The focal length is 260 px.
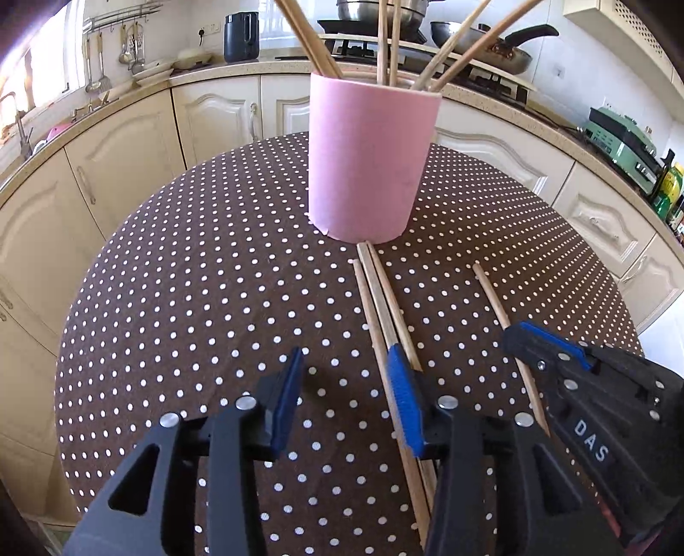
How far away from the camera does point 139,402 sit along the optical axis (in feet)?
0.330

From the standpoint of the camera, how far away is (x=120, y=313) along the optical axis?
0.428ft

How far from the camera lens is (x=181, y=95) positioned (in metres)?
0.585

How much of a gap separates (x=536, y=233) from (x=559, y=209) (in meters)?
0.449

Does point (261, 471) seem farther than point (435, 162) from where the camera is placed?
No

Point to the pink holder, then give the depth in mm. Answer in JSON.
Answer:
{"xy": [367, 162], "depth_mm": 138}

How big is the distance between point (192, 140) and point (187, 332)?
0.948 metres

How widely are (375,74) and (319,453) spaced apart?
9.48 inches

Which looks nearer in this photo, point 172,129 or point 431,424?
point 431,424

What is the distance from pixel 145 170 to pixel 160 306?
0.875m

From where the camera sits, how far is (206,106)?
61.4 cm

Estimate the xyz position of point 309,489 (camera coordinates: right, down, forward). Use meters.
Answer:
(-0.016, 0.091, 0.091)

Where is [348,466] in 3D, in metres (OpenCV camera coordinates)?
(0.002, 0.082, 0.100)

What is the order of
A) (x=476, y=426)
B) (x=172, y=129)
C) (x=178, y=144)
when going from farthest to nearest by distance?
(x=178, y=144) → (x=172, y=129) → (x=476, y=426)

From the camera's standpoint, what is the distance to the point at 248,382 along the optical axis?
12.0cm

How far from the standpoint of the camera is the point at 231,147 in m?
0.724

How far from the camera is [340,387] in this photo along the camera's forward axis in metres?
0.124

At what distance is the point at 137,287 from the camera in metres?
0.145
